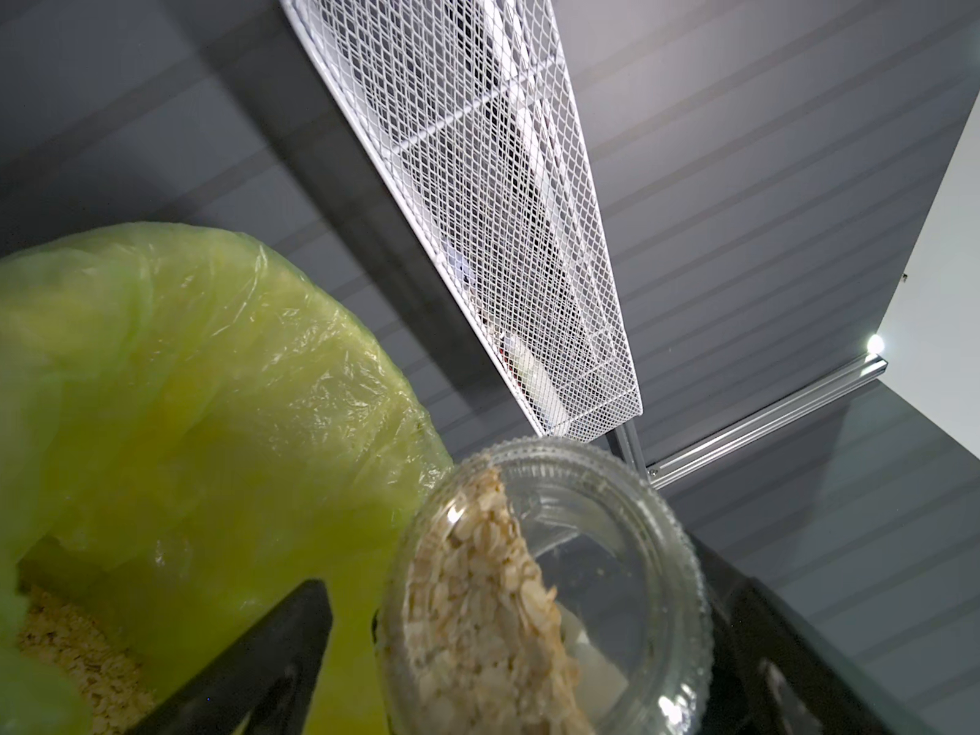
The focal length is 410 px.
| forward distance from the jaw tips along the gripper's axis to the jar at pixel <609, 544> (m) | 0.006 |
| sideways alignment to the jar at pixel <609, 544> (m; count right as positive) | 0.019 |
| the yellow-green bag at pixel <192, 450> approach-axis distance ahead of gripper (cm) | 12.0 |
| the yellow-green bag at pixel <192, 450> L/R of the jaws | left |
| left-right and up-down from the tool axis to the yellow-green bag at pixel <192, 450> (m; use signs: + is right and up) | -0.185, -0.052 |
